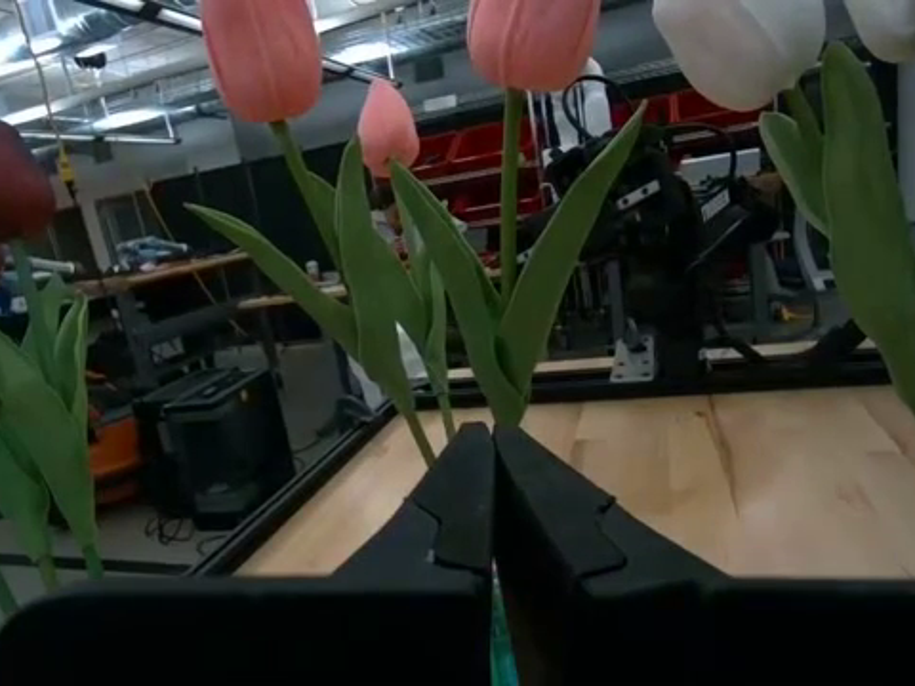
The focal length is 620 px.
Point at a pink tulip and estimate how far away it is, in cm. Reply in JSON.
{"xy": [260, 37], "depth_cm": 16.7}
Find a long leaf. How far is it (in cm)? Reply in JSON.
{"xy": [527, 322], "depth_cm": 21.4}
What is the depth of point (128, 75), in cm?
461.8
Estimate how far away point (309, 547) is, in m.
0.536
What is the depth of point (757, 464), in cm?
54.1
